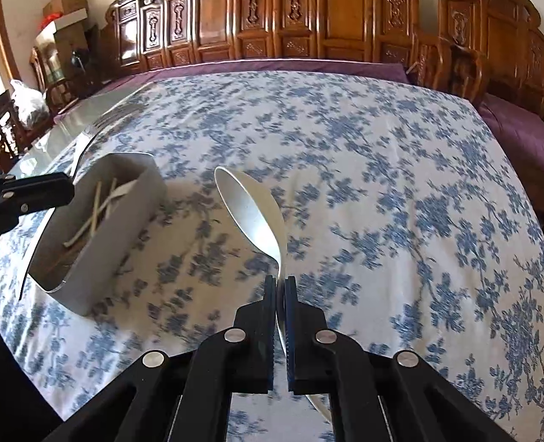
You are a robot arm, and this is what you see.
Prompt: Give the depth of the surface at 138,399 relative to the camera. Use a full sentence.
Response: The range from the camera to the surface at 138,399 is 50 mm.

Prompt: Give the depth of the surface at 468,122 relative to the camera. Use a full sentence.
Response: The range from the camera to the surface at 468,122 is 401 mm.

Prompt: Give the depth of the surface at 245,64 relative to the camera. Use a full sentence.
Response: The range from the camera to the surface at 245,64 is 1092 mm.

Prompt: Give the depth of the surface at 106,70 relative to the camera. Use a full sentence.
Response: The range from the camera to the surface at 106,70 is 1477 mm.

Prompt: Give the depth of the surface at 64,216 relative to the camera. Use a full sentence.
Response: The range from the camera to the surface at 64,216 is 271 mm.

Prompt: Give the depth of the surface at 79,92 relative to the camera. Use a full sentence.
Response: The range from the camera to the surface at 79,92 is 1329 mm.

